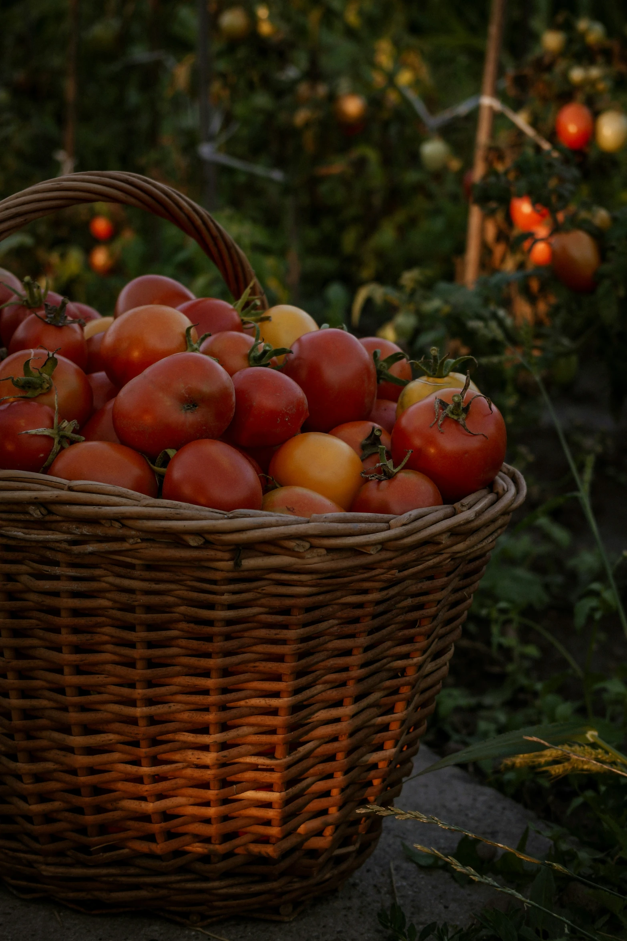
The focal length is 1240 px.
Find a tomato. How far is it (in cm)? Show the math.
Pixel: (452, 442)
Endpoints: (394, 429), (505, 455)
Size in the image = sqrt((505 - 394)^2 + (455 - 429)^2) = 114 px
True size: about 7.4 cm
Distance from the camera = focal length * true size / size in the image = 1240 * 7.4 / 114 = 80.5 cm
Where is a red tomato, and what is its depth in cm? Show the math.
Pixel: (173, 403)
Endpoints: (115, 427), (232, 382)
Size in the image = sqrt((232 - 115)^2 + (427 - 382)^2) = 125 px
True size: about 8.0 cm
Distance from the camera = focal length * true size / size in the image = 1240 * 8.0 / 125 = 79.4 cm
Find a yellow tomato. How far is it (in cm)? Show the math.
Pixel: (319, 467)
Endpoints: (276, 452), (362, 481)
Size in the image = sqrt((362 - 276)^2 + (481 - 452)^2) = 91 px
True size: about 6.0 cm
Distance from the camera = focal length * true size / size in the image = 1240 * 6.0 / 91 = 81.8 cm
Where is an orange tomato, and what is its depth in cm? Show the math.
Pixel: (142, 341)
Endpoints: (101, 367), (183, 314)
Size in the image = sqrt((183 - 101)^2 + (367 - 314)^2) = 98 px
True size: about 6.7 cm
Distance from the camera = focal length * true size / size in the image = 1240 * 6.7 / 98 = 84.8 cm
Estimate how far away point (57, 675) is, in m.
0.749
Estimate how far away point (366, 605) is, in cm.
75.5
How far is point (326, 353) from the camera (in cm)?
87.9
